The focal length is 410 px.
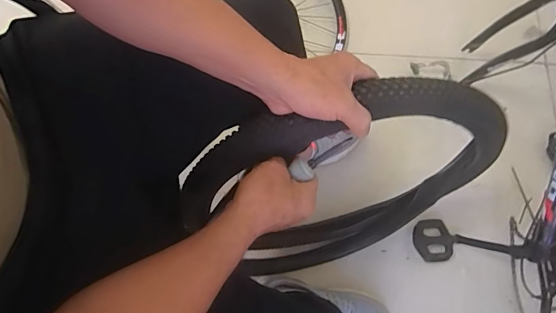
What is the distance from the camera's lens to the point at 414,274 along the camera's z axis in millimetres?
937

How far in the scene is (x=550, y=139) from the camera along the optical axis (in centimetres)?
99.5

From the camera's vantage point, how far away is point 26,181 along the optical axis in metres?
0.349

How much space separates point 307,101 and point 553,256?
25.71 inches

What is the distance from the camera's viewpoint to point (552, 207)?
0.757 meters

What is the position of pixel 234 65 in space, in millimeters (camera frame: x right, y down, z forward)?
(-44, -90, 405)

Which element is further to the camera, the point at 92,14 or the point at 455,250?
the point at 455,250

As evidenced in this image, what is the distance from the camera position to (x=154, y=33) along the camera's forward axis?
0.376 metres

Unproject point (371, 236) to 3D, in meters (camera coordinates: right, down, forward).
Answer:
(0.190, 0.163, 0.831)

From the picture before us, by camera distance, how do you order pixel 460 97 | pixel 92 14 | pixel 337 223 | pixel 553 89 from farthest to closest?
pixel 553 89 > pixel 337 223 > pixel 460 97 > pixel 92 14

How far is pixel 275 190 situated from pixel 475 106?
254 millimetres

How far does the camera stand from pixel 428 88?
0.466 m

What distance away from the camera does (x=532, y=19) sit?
3.546 feet

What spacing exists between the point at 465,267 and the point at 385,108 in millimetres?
626

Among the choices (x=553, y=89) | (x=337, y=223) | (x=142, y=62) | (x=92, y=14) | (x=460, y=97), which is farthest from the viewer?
(x=553, y=89)

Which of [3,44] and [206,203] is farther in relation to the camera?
[206,203]

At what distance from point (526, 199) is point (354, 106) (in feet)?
2.287

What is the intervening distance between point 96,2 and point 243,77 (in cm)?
14.7

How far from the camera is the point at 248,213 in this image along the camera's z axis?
1.374 feet

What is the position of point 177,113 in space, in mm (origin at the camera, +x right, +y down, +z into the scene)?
(-137, -58, 556)

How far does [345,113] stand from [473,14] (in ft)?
3.181

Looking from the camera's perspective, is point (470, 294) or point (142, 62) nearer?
point (142, 62)

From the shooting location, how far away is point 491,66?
900 mm
